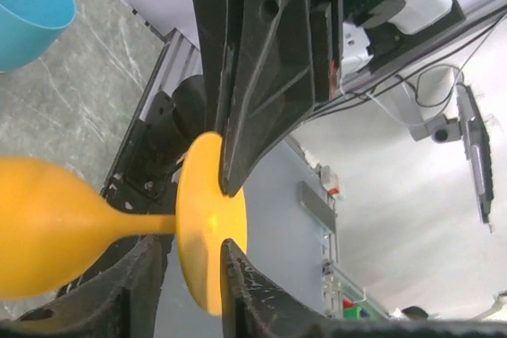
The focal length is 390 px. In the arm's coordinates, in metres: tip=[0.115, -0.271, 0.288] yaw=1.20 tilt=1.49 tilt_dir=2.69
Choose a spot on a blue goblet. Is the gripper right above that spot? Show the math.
Blue goblet: pixel (10, 15)
Where the gripper would land: (187, 243)
Offset right in the picture ≈ -0.080 m
Offset up in the picture ≈ 0.191 m
Picture right, in the arm's axes = (cos(yaw), sin(yaw)) = (cos(1.20), sin(1.20)) = (0.362, 0.932)
Picture up, in the arm's axes = (-sin(yaw), cos(yaw)) = (-0.932, 0.362)
Move = offset right × picture right + offset up × picture up = -0.080 × (0.362, 0.932) + 0.191 × (-0.932, 0.362) = (-0.207, -0.005) m
Goal = tip + move = (0.115, -0.271) + (-0.207, -0.005) = (-0.092, -0.276) m
Distance to move = √((-0.207)² + (-0.005)²) = 0.207 m
Lined up (within 0.02 m)? 0.207 ≥ 0.02, so no
